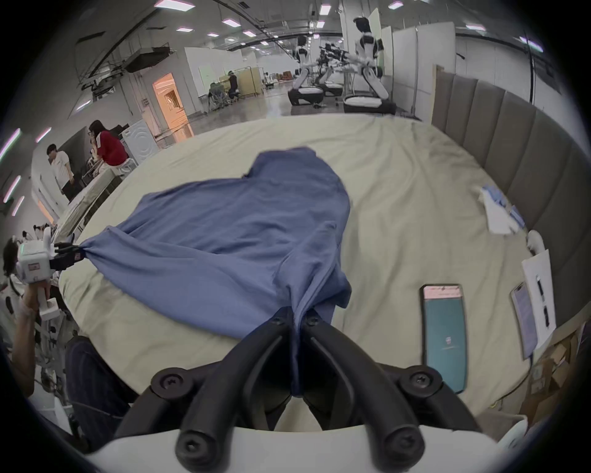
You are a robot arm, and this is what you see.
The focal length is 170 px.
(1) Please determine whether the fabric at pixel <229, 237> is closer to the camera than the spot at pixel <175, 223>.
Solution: Yes
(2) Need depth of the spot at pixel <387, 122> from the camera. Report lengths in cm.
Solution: Roughly 63.7 centimetres
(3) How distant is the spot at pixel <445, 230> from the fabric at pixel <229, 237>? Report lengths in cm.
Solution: Roughly 39.3 centimetres
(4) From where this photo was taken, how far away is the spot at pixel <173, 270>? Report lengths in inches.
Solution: Roughly 9.1 inches
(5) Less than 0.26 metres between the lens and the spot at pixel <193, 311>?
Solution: Yes
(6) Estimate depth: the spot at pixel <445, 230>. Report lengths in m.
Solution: Roughly 0.253 metres
